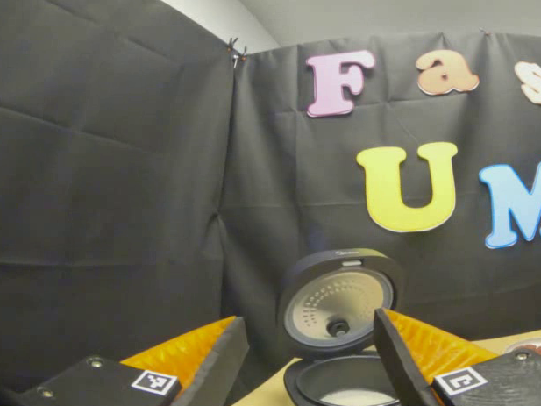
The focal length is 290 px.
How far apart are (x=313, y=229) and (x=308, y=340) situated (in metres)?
0.539

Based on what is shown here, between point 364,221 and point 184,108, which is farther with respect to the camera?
point 184,108

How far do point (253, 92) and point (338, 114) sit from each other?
454mm

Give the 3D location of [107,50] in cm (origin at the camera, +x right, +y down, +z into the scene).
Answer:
(-59.3, -56.3, 70.8)

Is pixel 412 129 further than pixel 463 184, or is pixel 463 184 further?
pixel 412 129

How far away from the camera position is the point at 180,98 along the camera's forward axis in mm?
1022

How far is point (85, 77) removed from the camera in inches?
25.79

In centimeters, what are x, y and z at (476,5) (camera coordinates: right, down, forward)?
(187.2, -207.4, 142.0)

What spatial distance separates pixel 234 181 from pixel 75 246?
69.4 centimetres

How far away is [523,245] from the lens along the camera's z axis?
0.647 metres

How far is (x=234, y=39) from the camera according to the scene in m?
1.341

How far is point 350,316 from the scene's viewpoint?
0.498 meters

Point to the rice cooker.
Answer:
(350,405)

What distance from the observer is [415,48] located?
3.080 ft

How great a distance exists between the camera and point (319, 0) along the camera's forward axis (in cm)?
205.2

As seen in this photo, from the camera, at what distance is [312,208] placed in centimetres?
99.7

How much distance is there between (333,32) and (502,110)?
2.575 meters
